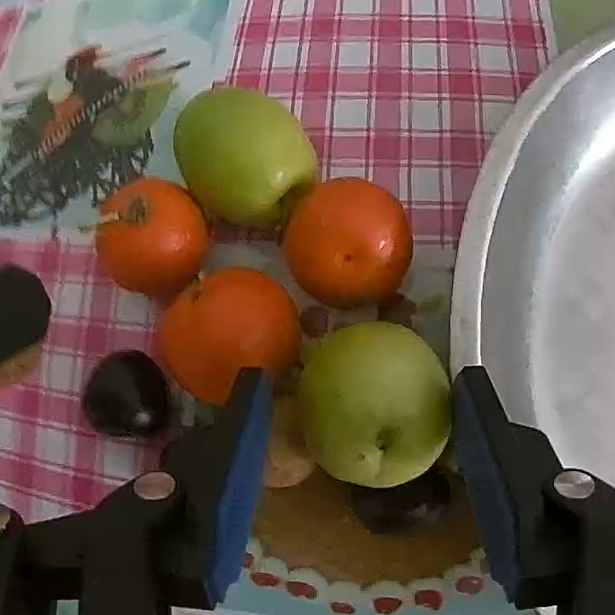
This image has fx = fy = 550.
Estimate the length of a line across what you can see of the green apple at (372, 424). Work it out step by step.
Actual size ≈ 3.8 cm
Opposite edges: (372, 320), (372, 488)
Size in pixels = 488 − 320 = 168 px
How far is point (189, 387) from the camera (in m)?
0.144
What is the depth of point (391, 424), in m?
0.111
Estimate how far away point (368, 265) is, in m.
0.148
